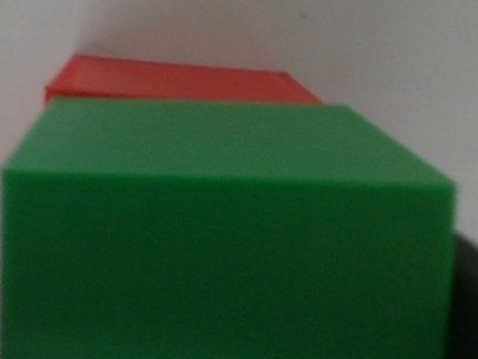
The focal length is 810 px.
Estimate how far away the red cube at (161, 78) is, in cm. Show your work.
Real span ≈ 5.3 cm
Endpoints: (52, 79), (293, 78)
Apparent span = √((293 − 52)² + (79 − 78)²) = 241 px
Depth = focal length × real span / apparent span = 810 × 5.3 / 241 = 17.8 cm
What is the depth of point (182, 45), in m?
0.181
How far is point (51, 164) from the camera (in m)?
0.087
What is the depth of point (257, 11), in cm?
18.0
